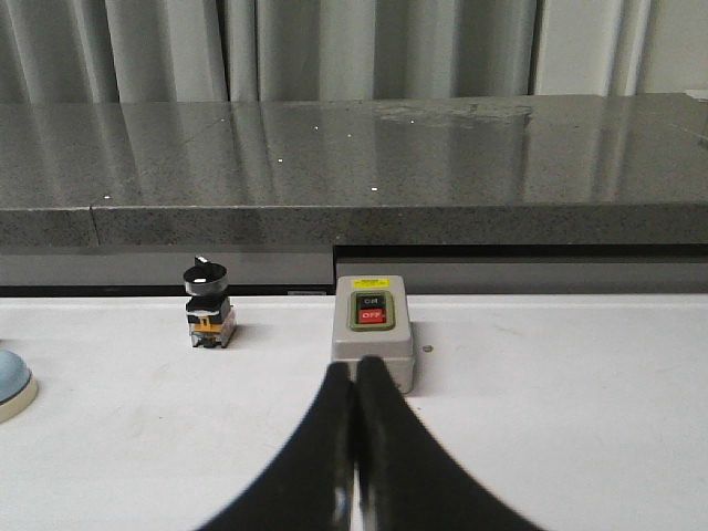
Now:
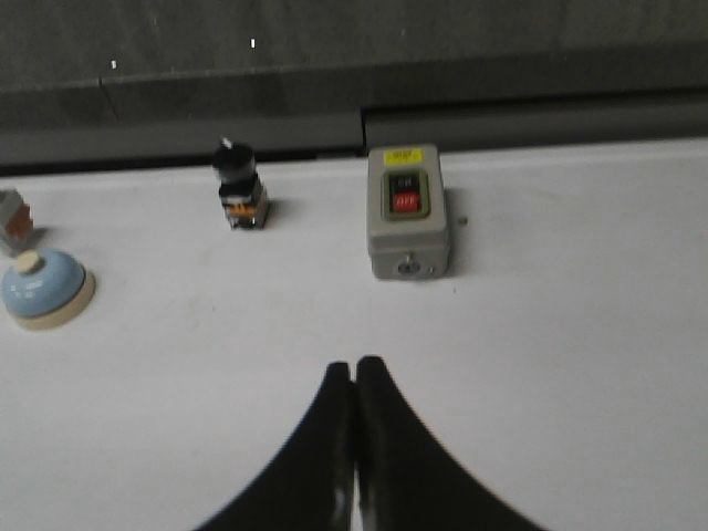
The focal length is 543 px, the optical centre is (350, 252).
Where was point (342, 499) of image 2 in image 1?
on the gripper
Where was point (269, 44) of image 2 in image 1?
[253, 190]
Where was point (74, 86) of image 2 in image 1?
[66, 209]
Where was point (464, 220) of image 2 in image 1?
[429, 348]
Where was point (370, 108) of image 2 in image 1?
[341, 246]
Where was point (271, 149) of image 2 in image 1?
[244, 284]
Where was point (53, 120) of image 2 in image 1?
[36, 240]
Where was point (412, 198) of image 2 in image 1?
[377, 313]
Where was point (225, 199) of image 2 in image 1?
[191, 313]
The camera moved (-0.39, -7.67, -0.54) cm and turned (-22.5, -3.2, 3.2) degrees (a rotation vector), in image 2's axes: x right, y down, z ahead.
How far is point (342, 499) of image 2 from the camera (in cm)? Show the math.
Same point in image 1: it moves with the camera, so can't triangulate
Depth ≈ 6.6 cm
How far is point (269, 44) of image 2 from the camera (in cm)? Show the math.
Same point in image 1: (253, 190)
Lens distortion: small
With the camera's turn undone = (253, 190) rotated by (22.5, 3.2, -3.2) degrees = (263, -42)
Shift in y = -42 - 44 = -86 px
Pixels from centre = -42 - 252 = -294 px
Depth = (focal length * move down - pixels from centre * move ahead) / shift = (543 * (-7.67) - (-294) * (-0.54)) / (-86) = (-4164.81 - 158.76) / (-86) = -4323.57 / (-86) = 50.3 cm
